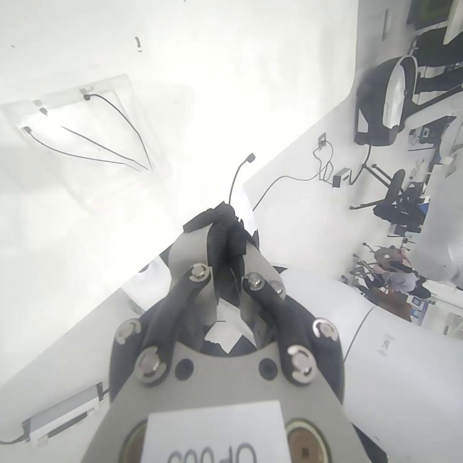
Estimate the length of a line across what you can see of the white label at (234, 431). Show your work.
Real size ≈ 3.4 cm
Edge pixels: (146, 431), (285, 431)
Size in pixels = 285 − 146 = 139 px
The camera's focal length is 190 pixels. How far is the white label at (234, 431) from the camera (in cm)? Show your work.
Distance = focal length × real size / size in pixels = 190 × 3.4 / 139 = 4.6 cm
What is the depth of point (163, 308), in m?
0.078
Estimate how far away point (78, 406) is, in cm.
90.7
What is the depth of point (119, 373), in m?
0.064
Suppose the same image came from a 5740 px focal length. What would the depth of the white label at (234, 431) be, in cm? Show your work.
Distance = focal length × real size / size in pixels = 5740 × 3.4 / 139 = 140.4 cm
